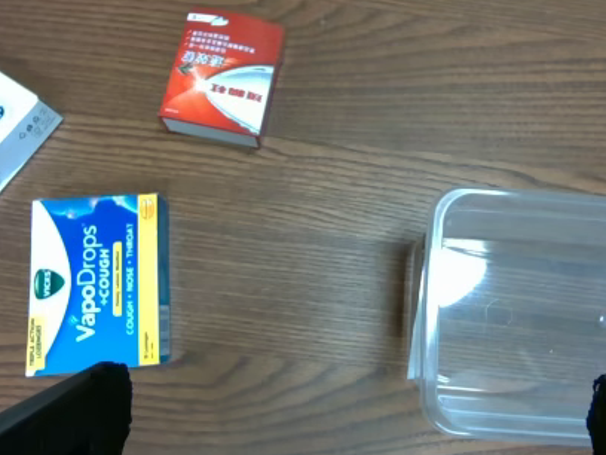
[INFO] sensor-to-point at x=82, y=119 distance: 14.8 inches
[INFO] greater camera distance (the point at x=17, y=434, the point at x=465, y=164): the point at x=465, y=164
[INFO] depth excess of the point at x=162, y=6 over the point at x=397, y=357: 2.2 inches
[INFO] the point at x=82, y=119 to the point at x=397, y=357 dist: 11.4 inches
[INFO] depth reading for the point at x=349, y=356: 13.3 inches
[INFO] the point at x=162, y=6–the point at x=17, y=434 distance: 15.3 inches
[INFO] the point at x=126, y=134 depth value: 14.7 inches
